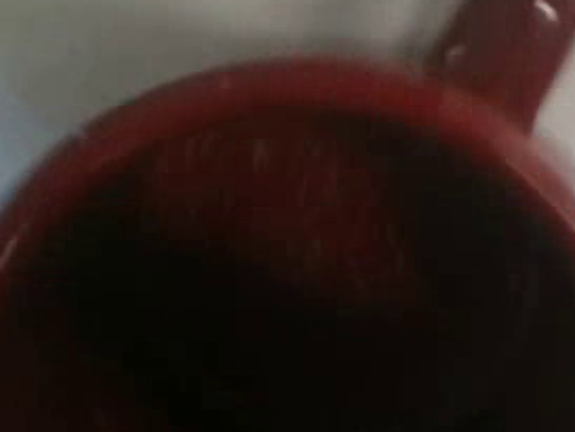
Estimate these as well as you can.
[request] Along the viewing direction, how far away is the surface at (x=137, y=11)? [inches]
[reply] That's 9.9 inches.
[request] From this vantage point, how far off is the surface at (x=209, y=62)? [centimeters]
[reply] I'd say 25.2 centimeters.
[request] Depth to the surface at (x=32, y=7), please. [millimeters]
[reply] I'd estimate 252 millimeters.
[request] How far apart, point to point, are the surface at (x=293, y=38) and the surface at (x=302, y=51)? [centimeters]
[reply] Close to 0.3 centimeters.
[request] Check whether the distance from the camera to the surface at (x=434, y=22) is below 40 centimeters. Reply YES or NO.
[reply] YES
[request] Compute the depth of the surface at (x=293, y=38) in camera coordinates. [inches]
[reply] 9.8 inches, roughly.
